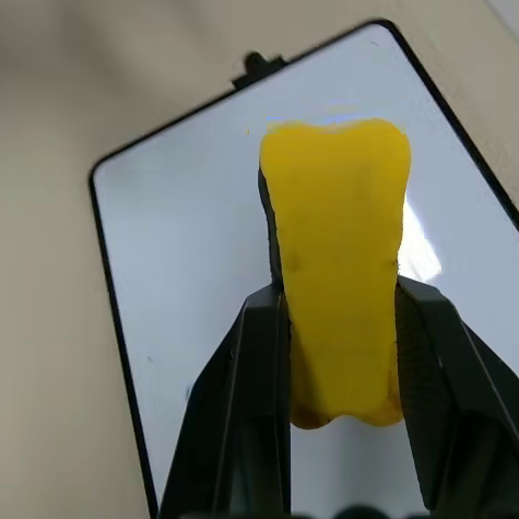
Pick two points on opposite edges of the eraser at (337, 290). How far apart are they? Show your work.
Real size ≈ 6.0 cm
Edges: (333, 123), (341, 415)
Apparent size = sqrt((341 - 333)^2 + (415 - 123)^2) = 292 px
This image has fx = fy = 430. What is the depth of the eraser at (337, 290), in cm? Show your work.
Distance = focal length * real size / apparent size = 430 * 6.0 / 292 = 8.8 cm
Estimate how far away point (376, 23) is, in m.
0.206
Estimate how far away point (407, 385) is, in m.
0.084
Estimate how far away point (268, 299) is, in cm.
8.7
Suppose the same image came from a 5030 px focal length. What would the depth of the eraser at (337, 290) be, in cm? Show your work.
Distance = focal length * real size / apparent size = 5030 * 6.0 / 292 = 103.4 cm
